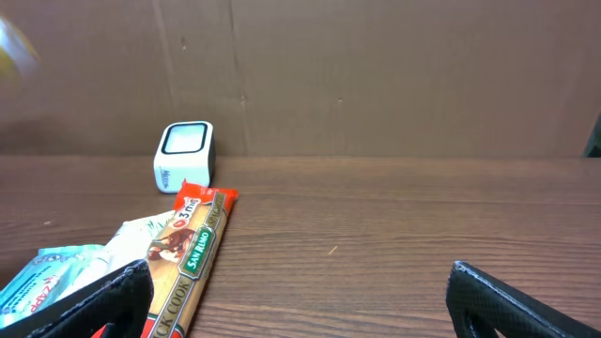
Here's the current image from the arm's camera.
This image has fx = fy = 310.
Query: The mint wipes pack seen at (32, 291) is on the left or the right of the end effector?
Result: left
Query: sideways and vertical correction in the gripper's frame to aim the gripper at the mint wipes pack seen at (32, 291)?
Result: left 257 mm, then down 159 mm
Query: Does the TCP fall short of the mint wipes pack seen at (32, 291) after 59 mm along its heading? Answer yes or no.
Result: yes
